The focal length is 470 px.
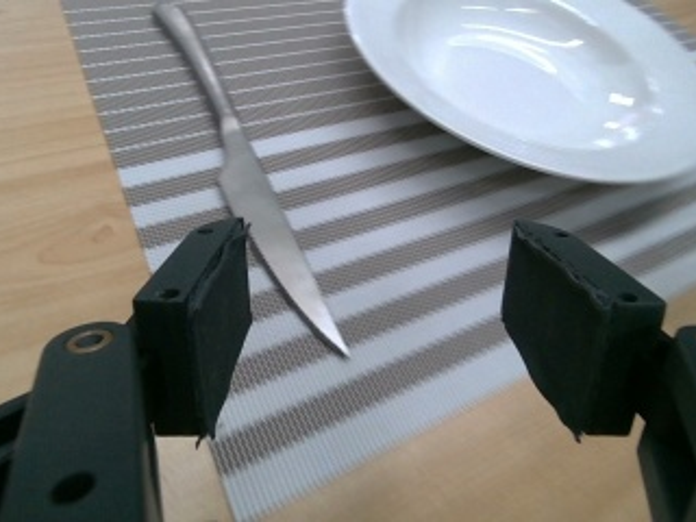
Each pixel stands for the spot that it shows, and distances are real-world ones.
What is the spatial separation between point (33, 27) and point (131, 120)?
3.56 inches

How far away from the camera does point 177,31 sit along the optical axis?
263 millimetres

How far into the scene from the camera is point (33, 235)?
17.9 cm

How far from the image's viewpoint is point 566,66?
0.990ft

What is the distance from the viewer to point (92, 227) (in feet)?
0.61

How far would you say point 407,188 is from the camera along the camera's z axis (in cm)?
22.7

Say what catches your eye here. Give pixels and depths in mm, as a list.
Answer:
- striped placemat [409, 270]: 199 mm
- silver knife [251, 201]: 205 mm
- white plate [540, 83]: 287 mm

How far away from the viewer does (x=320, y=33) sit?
0.29m

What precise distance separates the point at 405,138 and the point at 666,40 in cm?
18.5

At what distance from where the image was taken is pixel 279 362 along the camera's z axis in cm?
16.7

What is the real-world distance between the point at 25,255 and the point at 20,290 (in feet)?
0.05

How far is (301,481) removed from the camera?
0.15 m

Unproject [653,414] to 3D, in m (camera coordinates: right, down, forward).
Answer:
(0.048, 0.024, 0.073)

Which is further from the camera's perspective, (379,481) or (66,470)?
(379,481)

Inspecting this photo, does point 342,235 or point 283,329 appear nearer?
point 283,329

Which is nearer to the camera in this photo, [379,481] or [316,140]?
[379,481]

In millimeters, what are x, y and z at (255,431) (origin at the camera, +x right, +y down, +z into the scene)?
(-30, 55, 153)

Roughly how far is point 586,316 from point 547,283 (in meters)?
0.01
